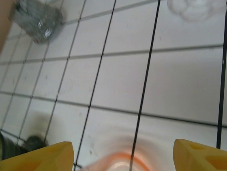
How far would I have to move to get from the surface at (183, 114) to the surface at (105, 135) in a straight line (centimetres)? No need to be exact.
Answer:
12 cm
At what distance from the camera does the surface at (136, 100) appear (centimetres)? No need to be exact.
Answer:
24 cm
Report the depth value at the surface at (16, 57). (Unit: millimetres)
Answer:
531 mm
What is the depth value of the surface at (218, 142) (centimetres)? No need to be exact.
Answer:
17 cm
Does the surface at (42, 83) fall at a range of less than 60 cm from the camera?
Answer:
yes
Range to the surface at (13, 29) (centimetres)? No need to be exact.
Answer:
62 cm
